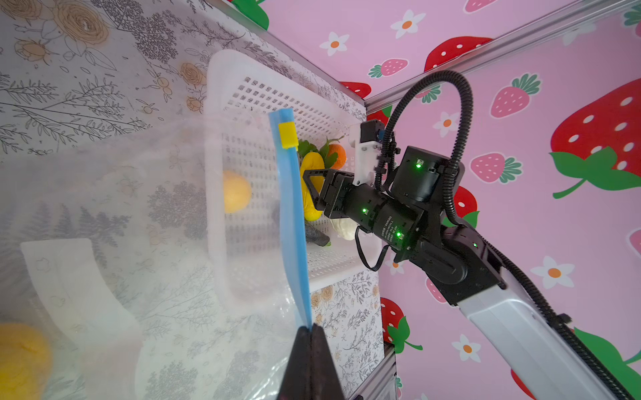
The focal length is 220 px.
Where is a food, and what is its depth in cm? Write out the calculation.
Location: (237, 189)
Edges: (235, 173), (239, 210)
Apparent size = √((239 − 235)² + (210 − 173)²) = 37 px
Real size ≈ 4.8 cm
Distance = focal length × real size / apparent size = 220 × 4.8 / 37 = 28.5 cm
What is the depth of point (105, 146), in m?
0.24
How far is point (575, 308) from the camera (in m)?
0.45
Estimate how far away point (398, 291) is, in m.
0.70
